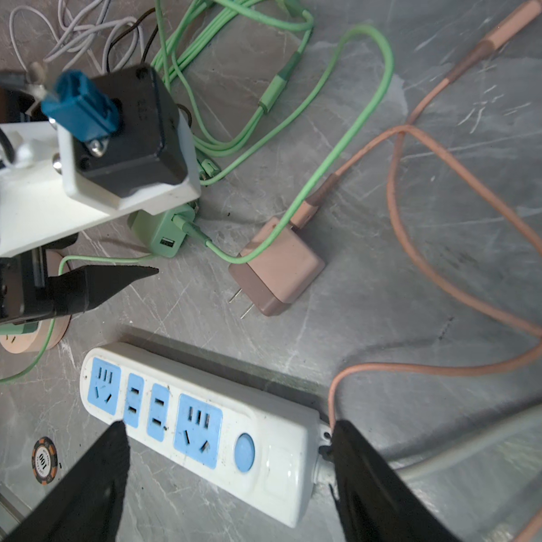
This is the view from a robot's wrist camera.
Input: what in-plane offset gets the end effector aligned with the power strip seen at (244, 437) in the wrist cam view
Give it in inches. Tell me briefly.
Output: I'd say 0.4 inches right and 3.1 inches down.
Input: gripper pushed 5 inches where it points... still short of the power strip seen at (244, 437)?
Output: No.
